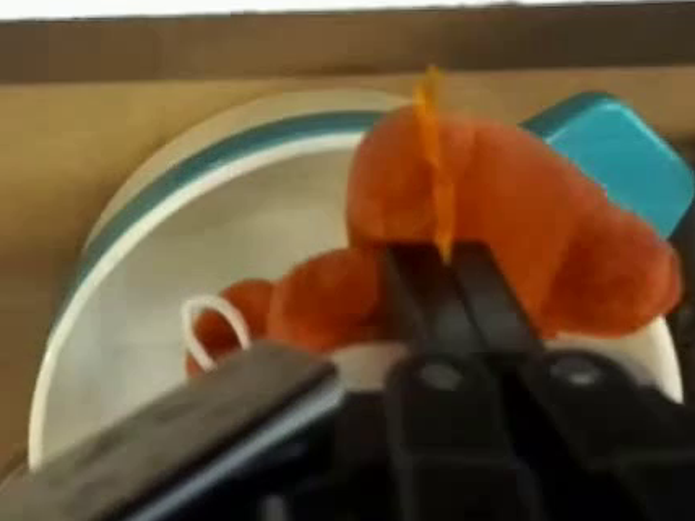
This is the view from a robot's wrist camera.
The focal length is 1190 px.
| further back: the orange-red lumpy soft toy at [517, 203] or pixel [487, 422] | orange-red lumpy soft toy at [517, 203] |
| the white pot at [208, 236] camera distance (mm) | 254 |
